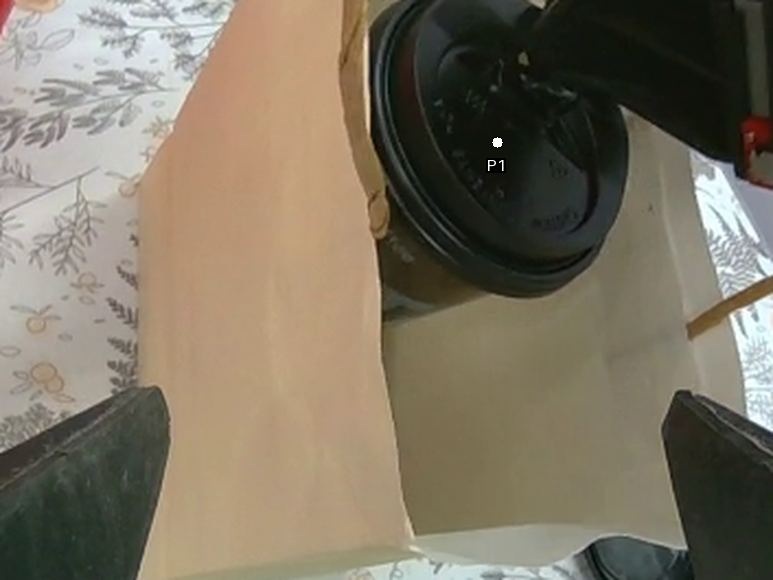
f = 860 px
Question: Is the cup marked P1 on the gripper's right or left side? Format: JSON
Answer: {"result": "right"}

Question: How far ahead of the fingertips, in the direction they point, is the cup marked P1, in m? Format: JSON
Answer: {"result_m": 0.099}

